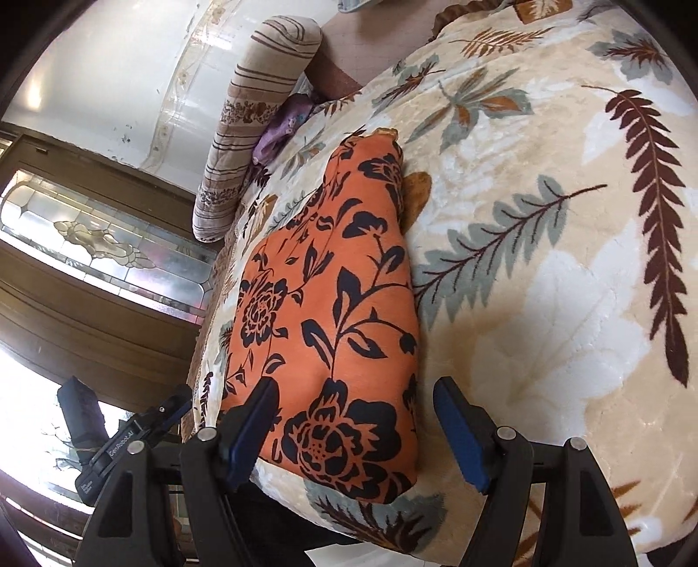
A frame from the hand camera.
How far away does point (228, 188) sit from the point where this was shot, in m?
I'd estimate 0.635 m.
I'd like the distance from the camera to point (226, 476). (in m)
Close to 0.061 m.
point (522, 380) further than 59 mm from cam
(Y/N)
Y
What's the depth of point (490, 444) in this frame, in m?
About 0.067 m.
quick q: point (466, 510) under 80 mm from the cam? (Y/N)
N
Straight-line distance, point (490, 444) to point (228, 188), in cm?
approx 78.4 cm
